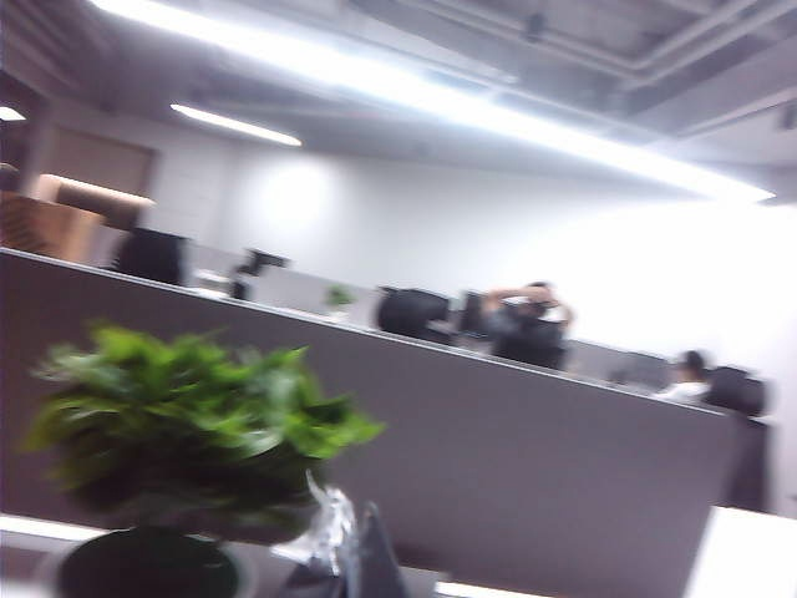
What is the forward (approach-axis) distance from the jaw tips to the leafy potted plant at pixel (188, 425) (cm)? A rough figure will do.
Roughly 23 cm
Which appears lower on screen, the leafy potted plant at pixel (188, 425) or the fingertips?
The fingertips
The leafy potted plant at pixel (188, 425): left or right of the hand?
Left
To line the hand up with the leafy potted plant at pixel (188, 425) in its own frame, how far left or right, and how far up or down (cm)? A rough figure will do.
Left 14 cm, then down 18 cm
